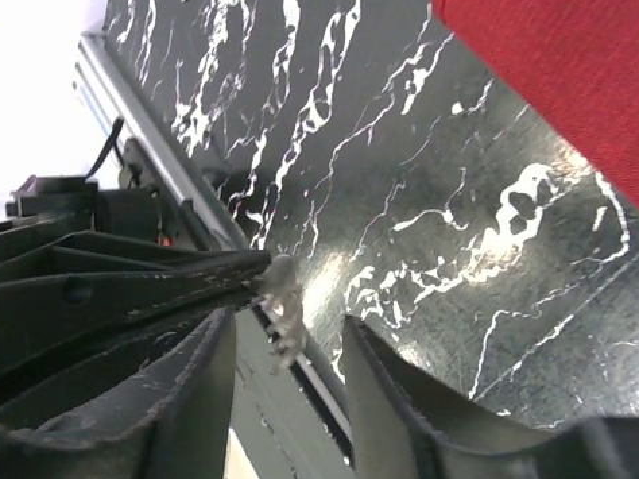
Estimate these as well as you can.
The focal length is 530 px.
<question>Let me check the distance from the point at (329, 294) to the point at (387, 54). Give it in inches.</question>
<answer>About 6.4 in</answer>
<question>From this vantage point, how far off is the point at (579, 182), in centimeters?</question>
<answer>About 24.3 cm</answer>
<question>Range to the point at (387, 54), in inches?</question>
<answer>About 12.4 in</answer>
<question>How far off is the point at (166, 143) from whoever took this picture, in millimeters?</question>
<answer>About 538 mm</answer>
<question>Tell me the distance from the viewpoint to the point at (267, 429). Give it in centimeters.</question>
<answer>About 45.0 cm</answer>
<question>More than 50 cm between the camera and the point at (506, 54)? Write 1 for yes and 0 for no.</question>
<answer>0</answer>
